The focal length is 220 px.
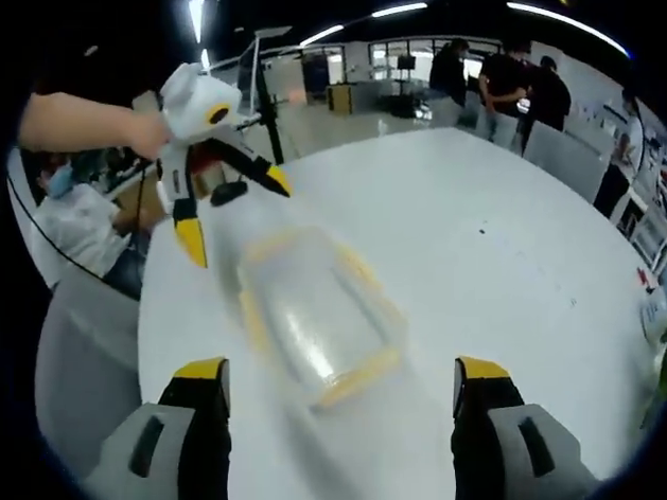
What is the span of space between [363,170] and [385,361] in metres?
0.444

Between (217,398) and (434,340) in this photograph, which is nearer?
(217,398)

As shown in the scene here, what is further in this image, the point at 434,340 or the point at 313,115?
the point at 313,115

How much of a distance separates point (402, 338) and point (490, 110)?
1.955 m

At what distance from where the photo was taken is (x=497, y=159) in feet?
1.882

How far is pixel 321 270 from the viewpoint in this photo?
308 millimetres

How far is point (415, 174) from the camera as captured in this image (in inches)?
19.25

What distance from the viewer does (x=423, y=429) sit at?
14.9 centimetres

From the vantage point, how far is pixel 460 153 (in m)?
0.597

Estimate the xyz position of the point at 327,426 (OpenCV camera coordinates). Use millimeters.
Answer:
(-7, 168, 165)

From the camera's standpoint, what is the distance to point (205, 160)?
0.233 m

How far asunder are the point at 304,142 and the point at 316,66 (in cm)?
282.5

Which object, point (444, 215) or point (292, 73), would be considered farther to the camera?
point (292, 73)

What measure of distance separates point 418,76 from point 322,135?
108.20 inches

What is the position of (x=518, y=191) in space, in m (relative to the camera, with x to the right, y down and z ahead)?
(0.477, -0.157, 0.423)

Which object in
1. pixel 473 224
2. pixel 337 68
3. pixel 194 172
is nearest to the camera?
pixel 194 172

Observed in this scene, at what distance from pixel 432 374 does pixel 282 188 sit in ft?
0.936

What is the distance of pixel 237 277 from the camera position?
12.43 inches

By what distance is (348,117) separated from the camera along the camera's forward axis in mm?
4119

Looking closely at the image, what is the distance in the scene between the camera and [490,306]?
231mm

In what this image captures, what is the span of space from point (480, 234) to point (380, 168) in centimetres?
29.6

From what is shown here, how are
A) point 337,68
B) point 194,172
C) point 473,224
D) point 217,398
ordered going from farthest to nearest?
point 337,68 > point 473,224 > point 194,172 > point 217,398

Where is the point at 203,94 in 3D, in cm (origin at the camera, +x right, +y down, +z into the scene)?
(-12.5, -14.8, 14.8)
